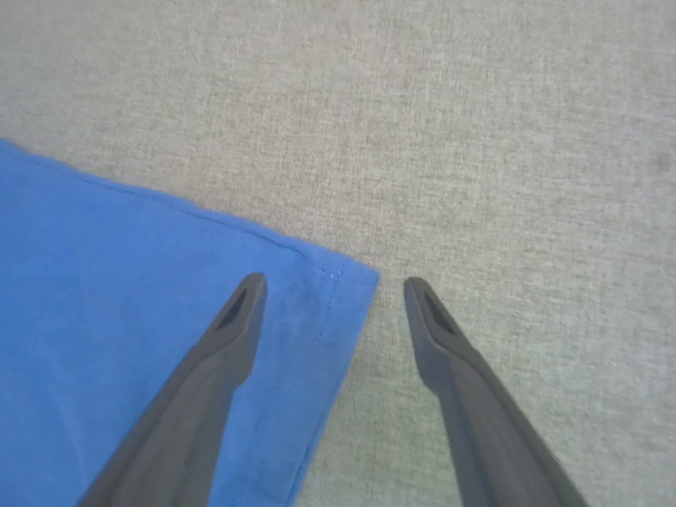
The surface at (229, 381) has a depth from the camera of 7.8cm.
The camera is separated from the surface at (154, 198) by 13.3cm.
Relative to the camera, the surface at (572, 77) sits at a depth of 12.6cm.
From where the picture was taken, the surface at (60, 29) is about 14.8cm away.
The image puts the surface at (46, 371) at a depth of 12.8cm.
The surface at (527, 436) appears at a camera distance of 6.2cm.
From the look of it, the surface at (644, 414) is 11.2cm from the camera.
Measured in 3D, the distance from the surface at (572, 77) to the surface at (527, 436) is 12.7cm.
